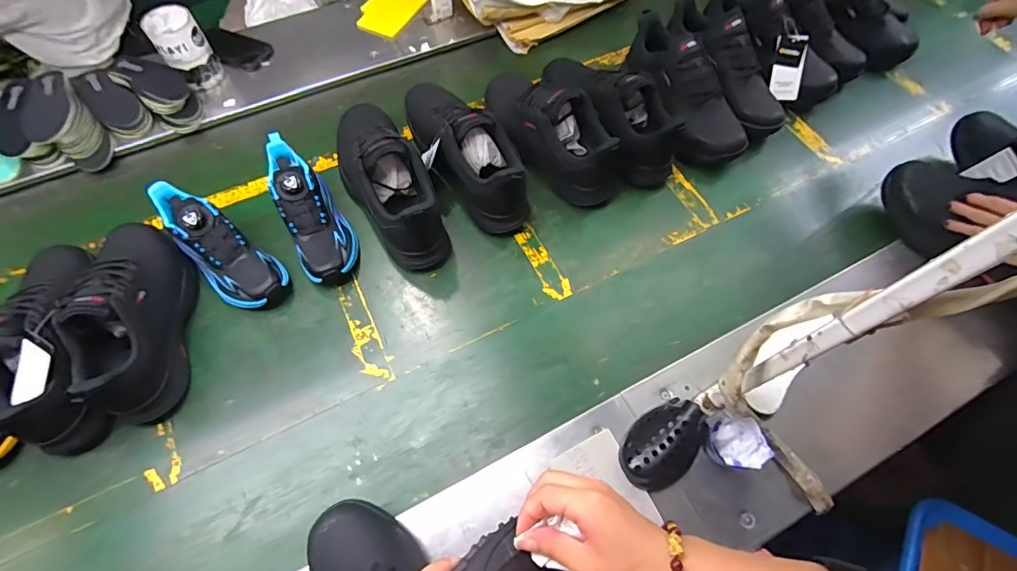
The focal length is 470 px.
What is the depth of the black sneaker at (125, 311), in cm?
65.4
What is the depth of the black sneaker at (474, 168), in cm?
78.9
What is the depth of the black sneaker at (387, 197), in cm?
75.7
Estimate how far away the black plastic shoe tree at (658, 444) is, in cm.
58.6
